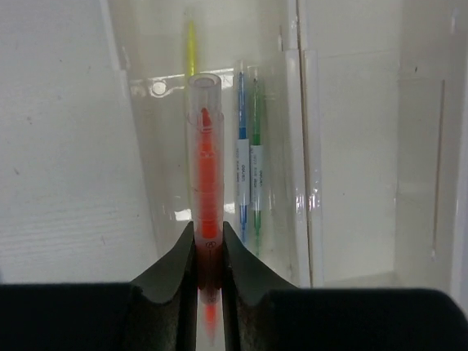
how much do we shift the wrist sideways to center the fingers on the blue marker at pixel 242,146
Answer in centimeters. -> 2.2 cm right, roughly.
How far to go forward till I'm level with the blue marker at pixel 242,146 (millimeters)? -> Around 83 mm to go.
